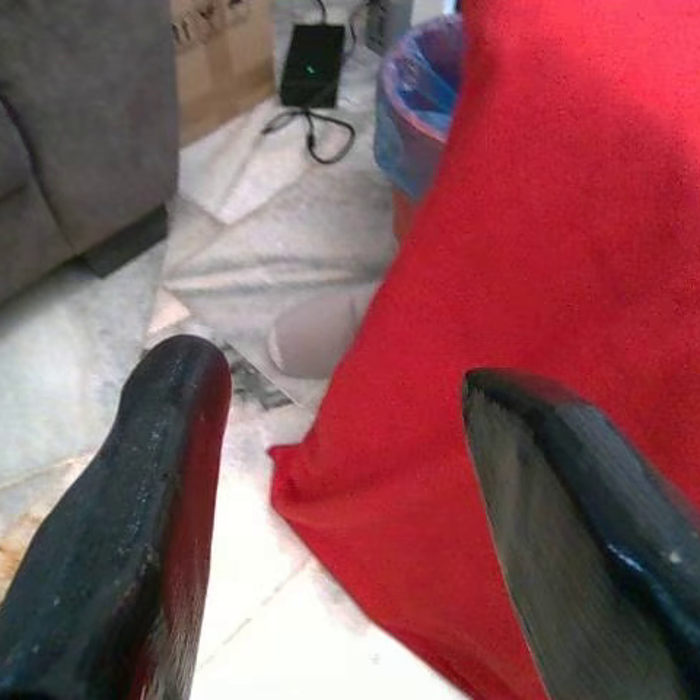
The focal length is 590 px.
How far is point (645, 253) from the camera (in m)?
0.252
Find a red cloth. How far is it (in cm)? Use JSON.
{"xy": [585, 247], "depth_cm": 27.4}
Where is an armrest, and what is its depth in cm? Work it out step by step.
Position in the image: (80, 72)
Edges: (14, 122), (171, 32)
Size in pixels = √((171 - 14)² + (122 - 32)²) = 181 px
Real size ≈ 19.1 cm
Distance from the camera = focal length · real size / size in pixels = 590 · 19.1 / 181 = 62.3 cm
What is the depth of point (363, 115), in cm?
97.8
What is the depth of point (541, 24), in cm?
27.8
